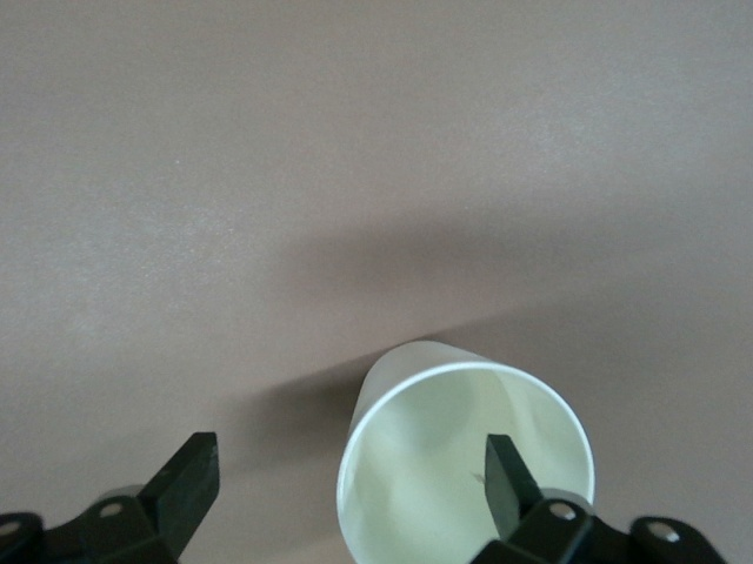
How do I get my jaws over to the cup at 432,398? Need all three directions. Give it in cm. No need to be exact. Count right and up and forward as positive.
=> [3, 1, 5]
